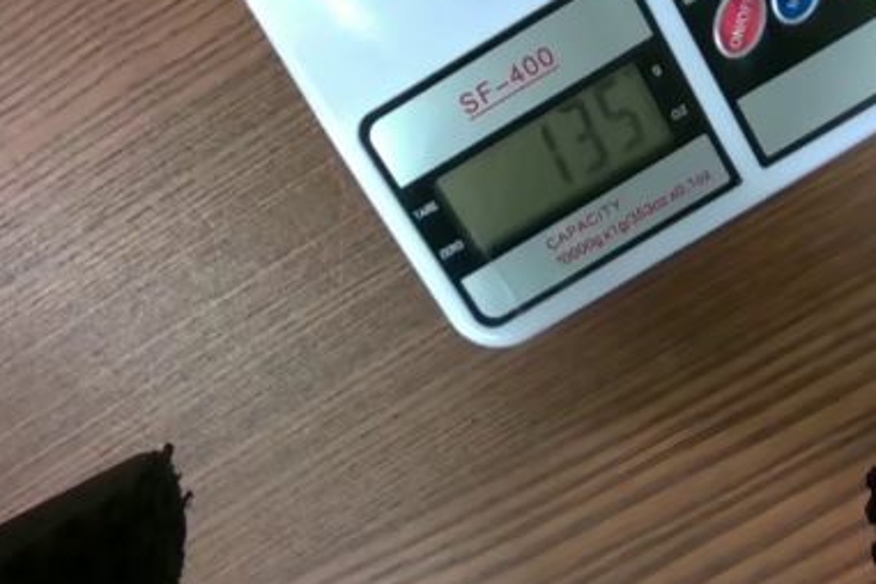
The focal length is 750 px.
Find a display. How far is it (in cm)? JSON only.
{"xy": [598, 134], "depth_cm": 16.4}
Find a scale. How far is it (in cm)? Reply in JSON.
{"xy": [587, 70], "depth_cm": 16.1}
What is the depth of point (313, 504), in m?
0.19
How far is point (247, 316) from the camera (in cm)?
18.6
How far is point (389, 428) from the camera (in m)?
0.19
